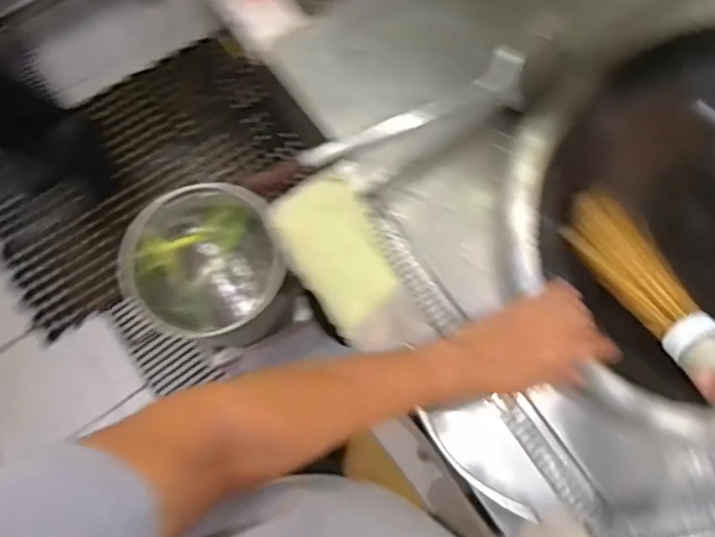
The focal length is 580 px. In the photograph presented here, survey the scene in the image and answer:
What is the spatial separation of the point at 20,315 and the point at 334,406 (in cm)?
156.5

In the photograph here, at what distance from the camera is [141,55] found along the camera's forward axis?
1.855m

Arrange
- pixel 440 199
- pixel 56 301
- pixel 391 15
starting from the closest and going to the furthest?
pixel 391 15 < pixel 440 199 < pixel 56 301

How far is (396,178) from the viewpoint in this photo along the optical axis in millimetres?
844

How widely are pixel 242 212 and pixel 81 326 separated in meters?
0.880

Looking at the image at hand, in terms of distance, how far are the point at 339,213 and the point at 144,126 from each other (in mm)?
1236

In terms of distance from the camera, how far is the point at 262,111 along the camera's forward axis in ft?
6.320

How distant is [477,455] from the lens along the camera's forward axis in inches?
36.12

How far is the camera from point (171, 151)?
183.4 centimetres

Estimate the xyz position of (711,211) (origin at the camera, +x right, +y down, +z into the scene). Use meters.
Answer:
(0.410, -0.066, 0.655)

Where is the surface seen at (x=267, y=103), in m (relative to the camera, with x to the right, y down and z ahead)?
(-0.304, -0.561, 1.973)

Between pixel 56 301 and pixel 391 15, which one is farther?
pixel 56 301

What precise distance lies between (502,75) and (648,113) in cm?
21.3

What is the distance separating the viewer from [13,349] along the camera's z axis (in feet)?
5.513

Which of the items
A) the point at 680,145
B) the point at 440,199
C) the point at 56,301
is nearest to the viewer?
the point at 680,145

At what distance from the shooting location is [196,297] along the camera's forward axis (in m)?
1.036

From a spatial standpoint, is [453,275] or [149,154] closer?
[453,275]

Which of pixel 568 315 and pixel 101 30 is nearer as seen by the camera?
pixel 568 315

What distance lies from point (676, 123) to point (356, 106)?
1.368 ft

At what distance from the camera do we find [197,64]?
71.96 inches

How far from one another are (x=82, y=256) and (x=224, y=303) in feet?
3.067

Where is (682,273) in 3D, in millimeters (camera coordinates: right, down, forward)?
(383, 6, 669)

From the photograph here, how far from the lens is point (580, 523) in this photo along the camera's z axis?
72.2 cm
